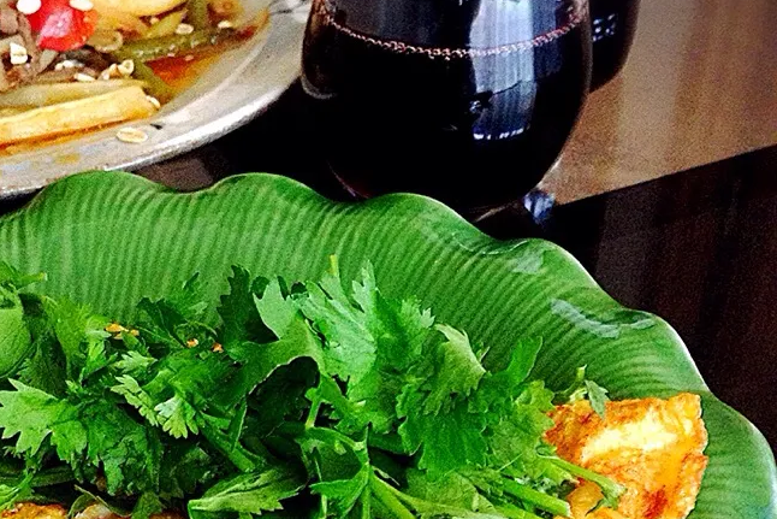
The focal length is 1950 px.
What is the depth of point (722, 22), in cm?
66.3
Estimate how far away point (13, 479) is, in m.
0.400
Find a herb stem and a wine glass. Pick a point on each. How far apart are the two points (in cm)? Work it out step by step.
Herb stem: at (523, 493), depth ~ 38.3 cm
Wine glass: at (454, 3), depth ~ 48.5 cm
Gap in the image plane ~ 11.4 cm
Depth gap = 48.5 - 38.3 = 10.2 cm
Distance = sqrt(gap in the image plane**2 + depth gap**2) = sqrt(11.4**2 + 10.2**2) = 15.3 cm
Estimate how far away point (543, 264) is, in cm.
46.2
